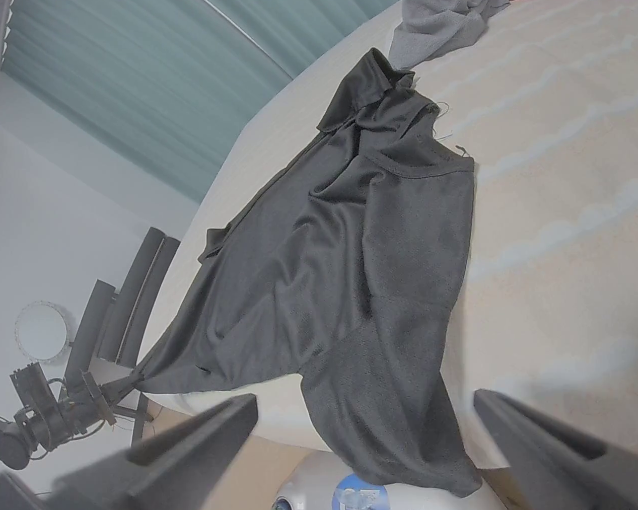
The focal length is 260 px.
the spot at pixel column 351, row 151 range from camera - 0.32 metres
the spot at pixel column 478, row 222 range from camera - 0.16 metres
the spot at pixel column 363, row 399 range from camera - 0.15 metres
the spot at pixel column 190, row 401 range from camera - 0.37 metres
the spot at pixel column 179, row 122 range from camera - 1.85 metres
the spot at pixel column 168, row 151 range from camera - 2.09 metres
